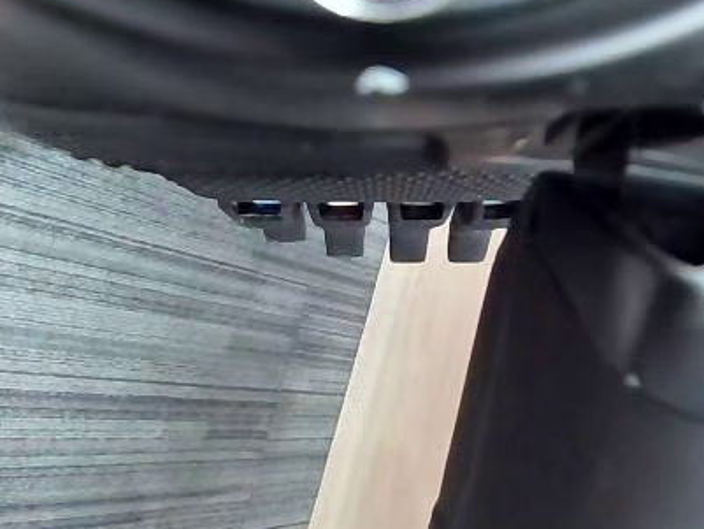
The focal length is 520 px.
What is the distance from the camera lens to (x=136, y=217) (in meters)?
0.547

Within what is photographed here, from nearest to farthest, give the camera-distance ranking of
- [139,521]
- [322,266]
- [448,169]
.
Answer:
1. [448,169]
2. [139,521]
3. [322,266]

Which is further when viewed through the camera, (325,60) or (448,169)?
(448,169)

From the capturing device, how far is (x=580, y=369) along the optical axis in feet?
0.149

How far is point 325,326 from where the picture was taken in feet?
2.430

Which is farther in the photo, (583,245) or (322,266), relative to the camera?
(322,266)

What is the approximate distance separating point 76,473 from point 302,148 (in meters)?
0.597

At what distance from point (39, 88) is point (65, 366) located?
0.541 meters

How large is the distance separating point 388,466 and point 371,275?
10.93 inches

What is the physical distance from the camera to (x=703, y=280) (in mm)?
39

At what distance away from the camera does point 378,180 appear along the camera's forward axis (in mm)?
77

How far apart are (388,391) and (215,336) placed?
27.2 centimetres

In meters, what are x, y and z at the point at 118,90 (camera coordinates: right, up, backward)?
(-0.023, 0.017, -0.054)

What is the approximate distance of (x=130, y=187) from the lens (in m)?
0.540

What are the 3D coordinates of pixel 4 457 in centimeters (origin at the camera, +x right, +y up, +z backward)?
(-31.7, -17.8, -50.2)

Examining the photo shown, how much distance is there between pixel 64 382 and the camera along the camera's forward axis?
525mm

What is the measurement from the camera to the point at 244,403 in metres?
0.670

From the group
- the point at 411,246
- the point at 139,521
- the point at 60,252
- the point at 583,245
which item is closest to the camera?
the point at 583,245

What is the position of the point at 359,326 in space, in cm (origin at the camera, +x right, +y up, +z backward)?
(1.0, -9.5, -78.7)

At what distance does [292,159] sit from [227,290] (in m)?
0.580

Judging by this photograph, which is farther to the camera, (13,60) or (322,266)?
(322,266)

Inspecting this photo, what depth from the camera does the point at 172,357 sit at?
0.595 m
